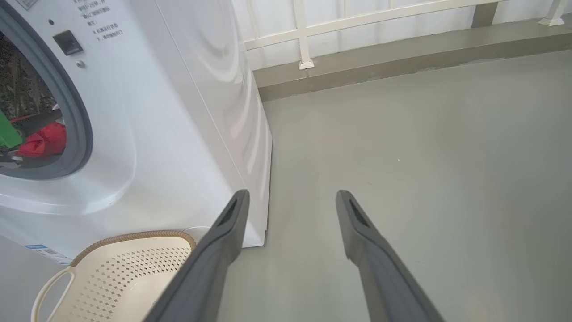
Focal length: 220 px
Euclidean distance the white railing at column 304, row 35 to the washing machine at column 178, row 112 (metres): 0.98
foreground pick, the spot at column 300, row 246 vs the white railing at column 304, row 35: spot at column 300, row 246
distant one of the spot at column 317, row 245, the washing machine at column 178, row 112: spot at column 317, row 245
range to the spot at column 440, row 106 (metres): 0.78
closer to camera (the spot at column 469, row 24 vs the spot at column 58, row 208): spot at column 58, row 208
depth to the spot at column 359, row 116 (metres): 0.84
